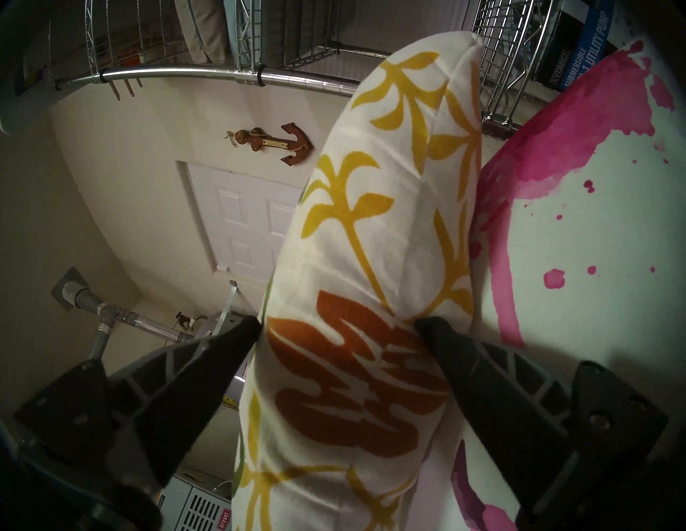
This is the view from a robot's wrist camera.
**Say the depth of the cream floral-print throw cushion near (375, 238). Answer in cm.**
Roughly 10.7 centimetres from the viewpoint.

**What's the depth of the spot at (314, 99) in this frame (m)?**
The depth is 0.825 metres.

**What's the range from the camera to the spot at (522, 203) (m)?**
Roughly 0.122 metres.

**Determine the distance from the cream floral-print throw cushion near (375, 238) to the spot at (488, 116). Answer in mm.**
The distance is about 324 millimetres.

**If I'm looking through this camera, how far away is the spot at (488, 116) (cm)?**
Looks like 31.0 centimetres.

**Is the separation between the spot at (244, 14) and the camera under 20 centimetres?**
no

